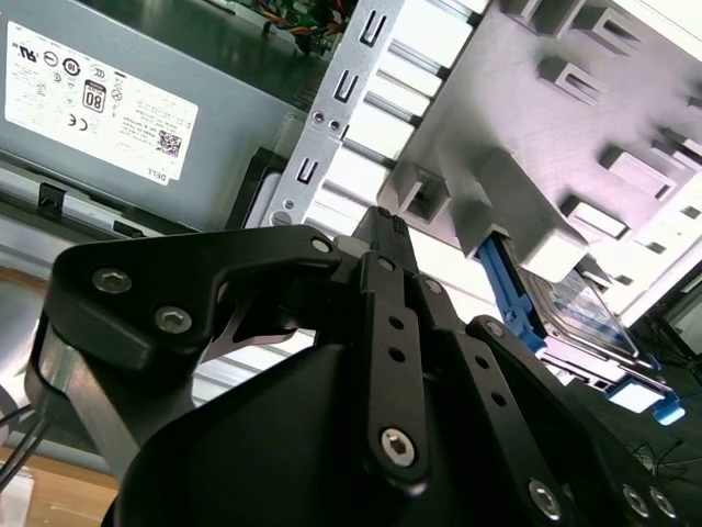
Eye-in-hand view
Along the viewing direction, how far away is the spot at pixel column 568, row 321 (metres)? 0.272 metres
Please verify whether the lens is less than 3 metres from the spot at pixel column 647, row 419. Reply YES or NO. YES
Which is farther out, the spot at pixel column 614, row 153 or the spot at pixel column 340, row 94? the spot at pixel column 614, row 153
